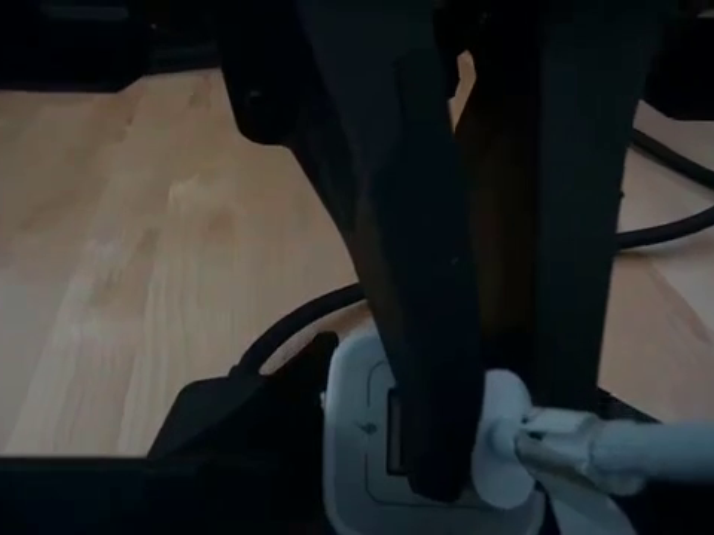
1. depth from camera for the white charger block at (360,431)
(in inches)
3.0 in.
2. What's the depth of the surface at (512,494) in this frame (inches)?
2.8 in.
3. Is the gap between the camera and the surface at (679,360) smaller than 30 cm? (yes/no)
Yes.
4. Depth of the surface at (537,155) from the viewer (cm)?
6.5 cm.
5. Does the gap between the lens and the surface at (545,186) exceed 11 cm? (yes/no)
No.
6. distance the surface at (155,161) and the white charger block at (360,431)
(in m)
0.332 m.
